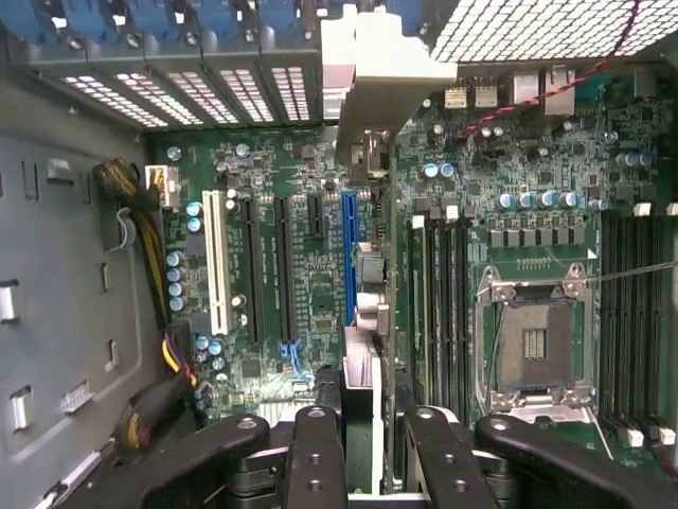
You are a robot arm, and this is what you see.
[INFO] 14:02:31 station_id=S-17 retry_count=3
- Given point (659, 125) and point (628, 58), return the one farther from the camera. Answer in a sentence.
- Point (659, 125) is further.
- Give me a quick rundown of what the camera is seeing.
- It's a view into an open computer chassis with a green motherboard. The gripper comes in from the bottom and is around an upright card in the middle, with expansion slots to the left and memory slots and a processor socket to the right. Bundled cables run along the grey metal panel on the left.
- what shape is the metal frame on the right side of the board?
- Roughly rectangular
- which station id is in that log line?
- S-17
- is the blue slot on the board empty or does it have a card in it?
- Looks empty
